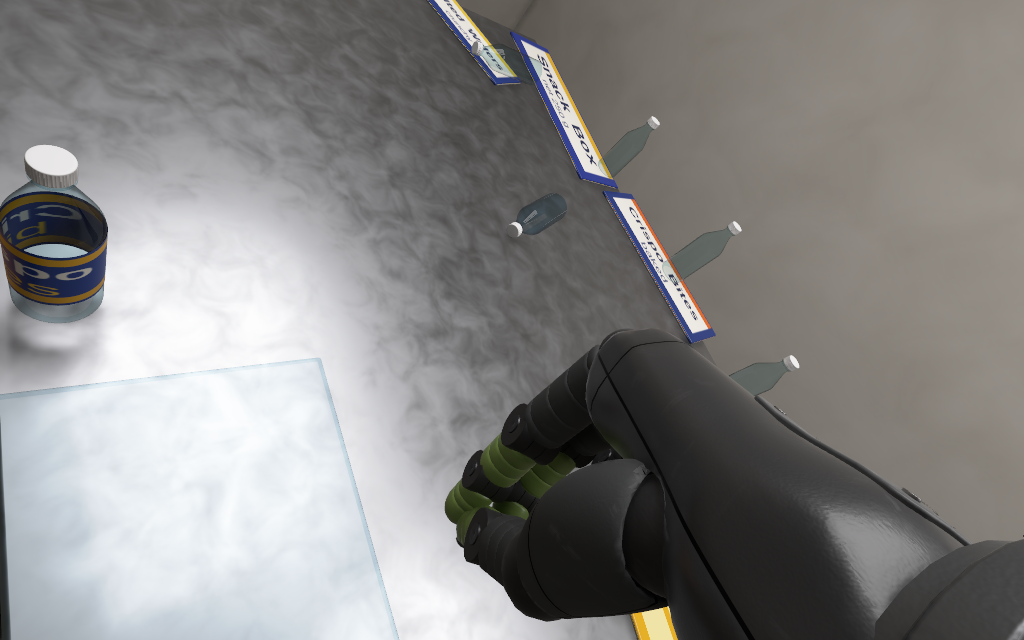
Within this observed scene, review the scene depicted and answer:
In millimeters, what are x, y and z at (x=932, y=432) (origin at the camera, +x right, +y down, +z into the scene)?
(1532, 410, 1814)

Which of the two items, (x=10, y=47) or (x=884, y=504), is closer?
(x=884, y=504)

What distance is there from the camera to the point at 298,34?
0.99 m

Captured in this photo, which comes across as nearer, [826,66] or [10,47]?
[10,47]

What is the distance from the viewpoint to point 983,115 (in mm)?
1664

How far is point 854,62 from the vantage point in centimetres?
191.3

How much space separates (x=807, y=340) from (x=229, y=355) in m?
2.17

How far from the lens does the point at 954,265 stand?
68.53 inches

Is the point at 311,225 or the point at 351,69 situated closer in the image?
the point at 311,225

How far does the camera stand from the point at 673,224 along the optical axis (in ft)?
8.21

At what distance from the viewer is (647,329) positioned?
5.45 inches

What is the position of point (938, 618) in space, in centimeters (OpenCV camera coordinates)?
(4.5, 3.2, 5.3)

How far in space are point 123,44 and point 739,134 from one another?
7.335 feet

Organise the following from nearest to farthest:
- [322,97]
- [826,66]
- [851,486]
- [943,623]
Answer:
[943,623] < [851,486] < [322,97] < [826,66]

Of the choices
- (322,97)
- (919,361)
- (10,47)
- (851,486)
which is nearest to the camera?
(851,486)

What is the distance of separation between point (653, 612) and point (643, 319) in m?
0.65

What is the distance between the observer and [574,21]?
287.1cm

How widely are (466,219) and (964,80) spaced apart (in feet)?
6.13

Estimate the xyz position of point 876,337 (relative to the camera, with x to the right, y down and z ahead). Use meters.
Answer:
(1.404, 0.067, 1.918)

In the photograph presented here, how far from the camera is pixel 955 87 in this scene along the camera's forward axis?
170.9 cm

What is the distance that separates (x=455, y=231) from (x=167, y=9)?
59.2 centimetres

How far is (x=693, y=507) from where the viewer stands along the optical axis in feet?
0.27

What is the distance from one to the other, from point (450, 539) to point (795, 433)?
0.64 metres
